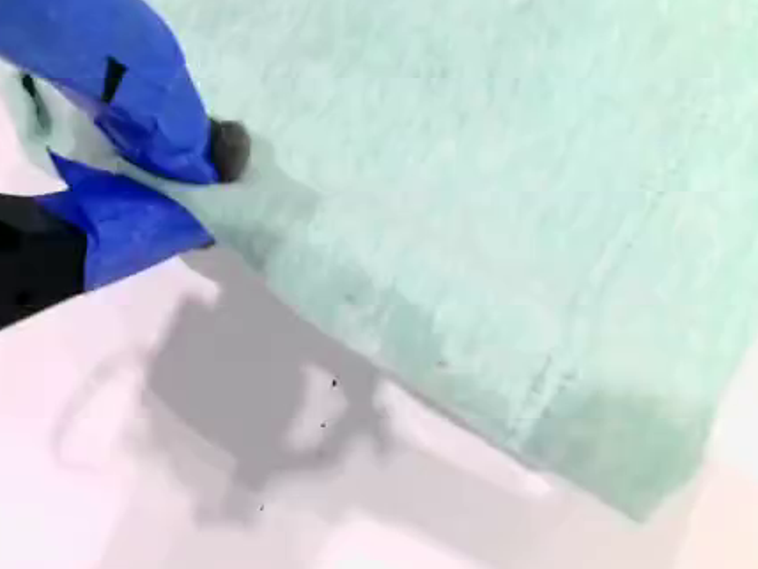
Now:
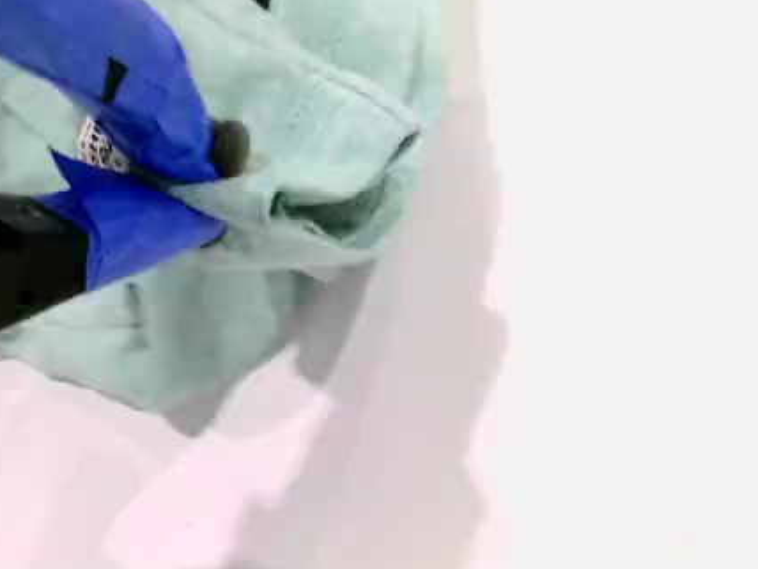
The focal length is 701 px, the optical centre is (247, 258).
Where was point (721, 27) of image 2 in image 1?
out of view
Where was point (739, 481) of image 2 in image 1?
out of view
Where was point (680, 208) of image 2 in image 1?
out of view
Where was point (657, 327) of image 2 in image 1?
out of view
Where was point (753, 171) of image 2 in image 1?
out of view
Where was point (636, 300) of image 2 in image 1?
out of view
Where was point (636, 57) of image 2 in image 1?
out of view
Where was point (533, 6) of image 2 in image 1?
out of view
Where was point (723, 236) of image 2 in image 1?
out of view
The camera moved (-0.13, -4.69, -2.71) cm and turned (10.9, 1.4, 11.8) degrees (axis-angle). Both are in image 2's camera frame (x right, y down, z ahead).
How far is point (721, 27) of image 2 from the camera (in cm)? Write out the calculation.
In image 1: out of view, so can't triangulate
Estimated depth ≈ 11.5 cm
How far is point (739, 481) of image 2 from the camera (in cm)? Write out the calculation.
In image 1: out of view, so can't triangulate
Estimated depth ≈ 11.0 cm
